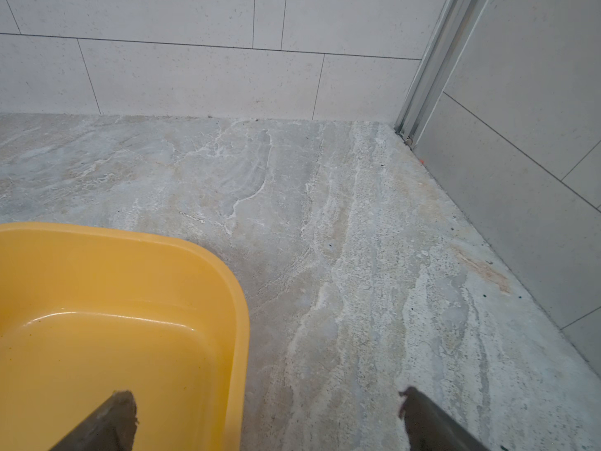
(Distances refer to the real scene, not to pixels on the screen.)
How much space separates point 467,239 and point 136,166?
1.139ft

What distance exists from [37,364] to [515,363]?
0.309 m

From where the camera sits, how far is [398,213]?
0.981ft

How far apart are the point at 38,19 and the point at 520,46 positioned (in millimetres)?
515

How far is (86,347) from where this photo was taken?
0.154m

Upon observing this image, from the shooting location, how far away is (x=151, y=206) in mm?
248

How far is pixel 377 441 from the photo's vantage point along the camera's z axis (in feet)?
0.506

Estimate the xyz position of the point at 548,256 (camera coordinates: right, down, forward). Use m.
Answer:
(0.226, 0.028, 0.287)

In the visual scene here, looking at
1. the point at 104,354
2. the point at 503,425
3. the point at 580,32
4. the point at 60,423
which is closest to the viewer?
the point at 60,423

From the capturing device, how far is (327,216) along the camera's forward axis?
10.96 inches

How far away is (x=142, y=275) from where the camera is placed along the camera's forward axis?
0.512 ft

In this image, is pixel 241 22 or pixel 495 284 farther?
pixel 241 22

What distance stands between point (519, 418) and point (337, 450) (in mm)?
115

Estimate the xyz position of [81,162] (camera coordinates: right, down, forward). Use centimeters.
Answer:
(-24.1, -6.5, 28.1)

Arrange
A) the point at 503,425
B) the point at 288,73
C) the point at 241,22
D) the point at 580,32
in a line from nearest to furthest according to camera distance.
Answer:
the point at 503,425 < the point at 580,32 < the point at 241,22 < the point at 288,73

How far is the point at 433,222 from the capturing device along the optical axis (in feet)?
0.979

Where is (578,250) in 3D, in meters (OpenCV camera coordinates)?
(0.233, 0.021, 0.266)

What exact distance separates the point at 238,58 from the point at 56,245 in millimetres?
310

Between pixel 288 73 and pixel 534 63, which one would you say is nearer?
pixel 534 63

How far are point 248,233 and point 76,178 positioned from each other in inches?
7.51

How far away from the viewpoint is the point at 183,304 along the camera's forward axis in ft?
0.549

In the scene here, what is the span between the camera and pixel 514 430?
173 mm
